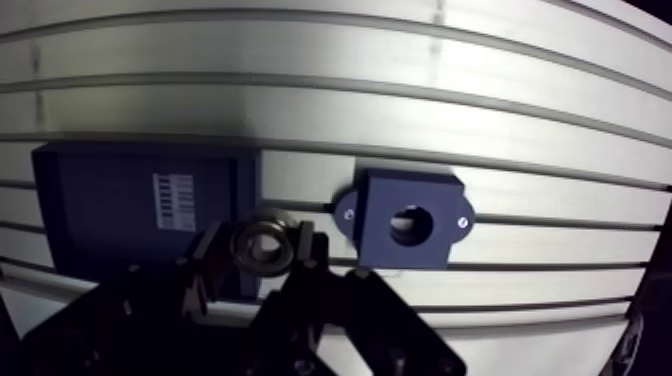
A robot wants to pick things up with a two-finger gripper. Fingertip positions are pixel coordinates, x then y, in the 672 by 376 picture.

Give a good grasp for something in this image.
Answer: [[356, 254], [379, 157]]

